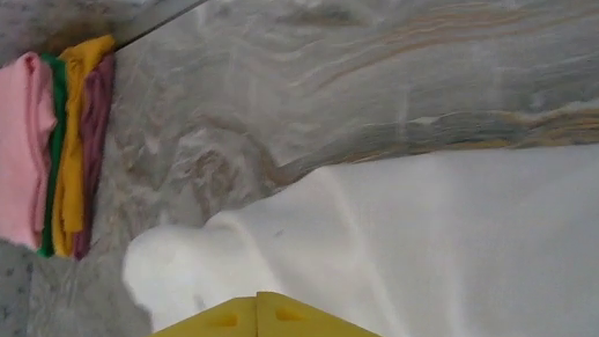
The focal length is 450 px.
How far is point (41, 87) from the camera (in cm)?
43.7
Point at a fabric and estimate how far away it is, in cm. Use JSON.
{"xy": [100, 82], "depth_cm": 44.6}
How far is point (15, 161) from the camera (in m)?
0.467
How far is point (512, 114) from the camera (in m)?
0.161
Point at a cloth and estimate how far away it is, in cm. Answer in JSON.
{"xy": [20, 90], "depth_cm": 43.9}
